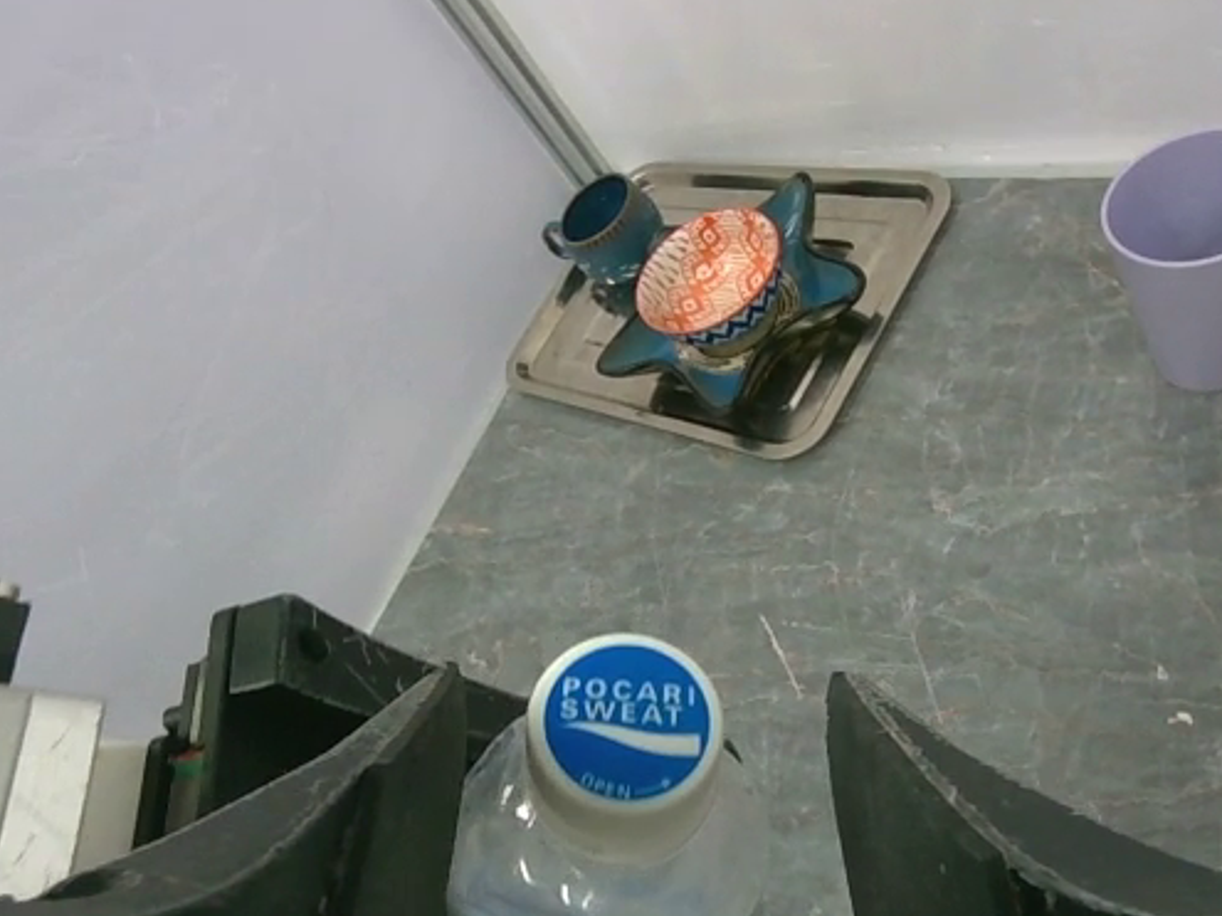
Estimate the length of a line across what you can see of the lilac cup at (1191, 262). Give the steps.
True span ≈ 13.3 cm
Endpoints: (1171, 381), (1215, 130)
Apparent span = √((1215 − 1171)² + (381 − 130)²) = 255 px
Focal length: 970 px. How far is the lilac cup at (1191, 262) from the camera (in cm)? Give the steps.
Distance from the camera = focal length × true span ÷ apparent span = 970 × 13.3 ÷ 255 = 50.6 cm
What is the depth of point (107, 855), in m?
0.166
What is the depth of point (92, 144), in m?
0.653
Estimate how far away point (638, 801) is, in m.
0.141
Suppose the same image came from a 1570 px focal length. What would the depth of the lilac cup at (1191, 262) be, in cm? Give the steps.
Distance from the camera = focal length × true span ÷ apparent span = 1570 × 13.3 ÷ 255 = 81.9 cm
